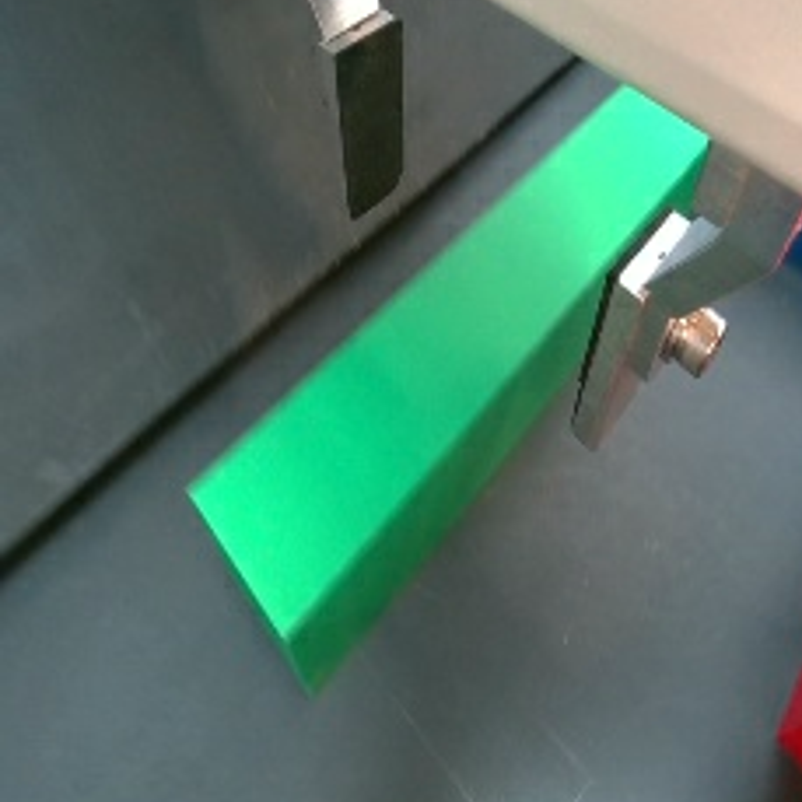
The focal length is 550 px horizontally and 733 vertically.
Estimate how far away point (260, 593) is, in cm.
11.6
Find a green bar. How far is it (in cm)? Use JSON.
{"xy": [323, 509], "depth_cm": 12.6}
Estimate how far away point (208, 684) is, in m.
0.142
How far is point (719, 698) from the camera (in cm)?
14.5
